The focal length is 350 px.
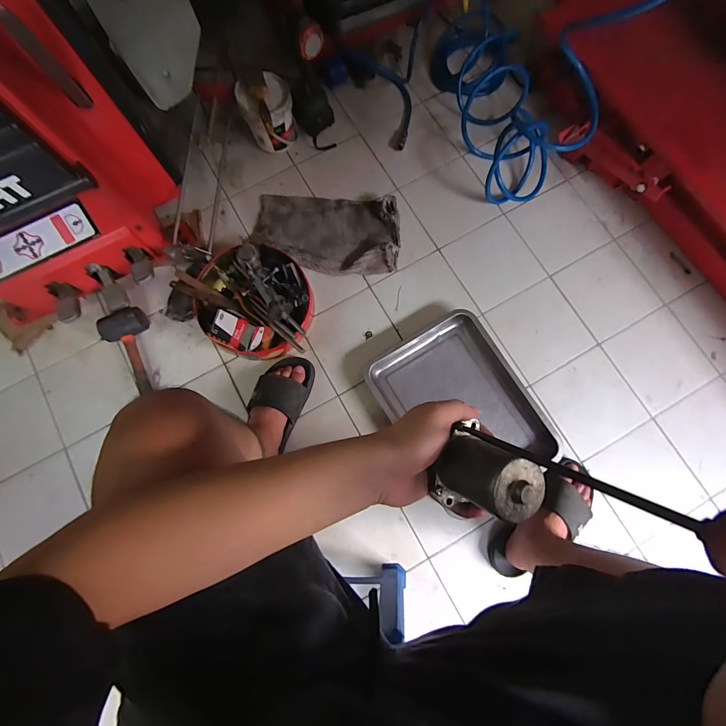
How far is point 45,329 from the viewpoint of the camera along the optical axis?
830 millimetres

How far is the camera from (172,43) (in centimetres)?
68.7

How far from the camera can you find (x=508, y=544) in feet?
2.38

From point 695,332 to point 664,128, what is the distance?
47.2cm

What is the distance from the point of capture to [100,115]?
2.097 ft

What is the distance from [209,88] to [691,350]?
51.94 inches

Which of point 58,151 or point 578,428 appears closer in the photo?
point 58,151

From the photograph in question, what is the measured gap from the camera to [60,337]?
0.81 meters

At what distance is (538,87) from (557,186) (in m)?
0.29

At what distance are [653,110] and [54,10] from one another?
1149mm

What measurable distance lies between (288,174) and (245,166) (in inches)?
4.55

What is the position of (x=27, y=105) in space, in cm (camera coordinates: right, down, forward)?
(-49.1, -37.6, 51.5)

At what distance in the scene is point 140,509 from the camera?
0.807ft

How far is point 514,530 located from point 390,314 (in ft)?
1.77

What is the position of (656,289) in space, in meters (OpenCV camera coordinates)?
(0.713, -0.178, 0.856)

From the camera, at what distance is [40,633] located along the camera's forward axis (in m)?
0.19

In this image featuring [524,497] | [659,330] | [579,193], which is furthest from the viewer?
[579,193]

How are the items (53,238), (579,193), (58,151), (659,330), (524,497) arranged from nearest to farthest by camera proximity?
(524,497)
(58,151)
(53,238)
(659,330)
(579,193)

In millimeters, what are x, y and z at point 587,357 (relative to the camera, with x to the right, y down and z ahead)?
(522, -13, 819)

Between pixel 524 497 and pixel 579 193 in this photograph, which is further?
pixel 579 193

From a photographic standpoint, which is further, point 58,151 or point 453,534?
point 453,534

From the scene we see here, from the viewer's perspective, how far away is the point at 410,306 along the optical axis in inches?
33.60

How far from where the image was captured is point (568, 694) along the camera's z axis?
1.052 feet
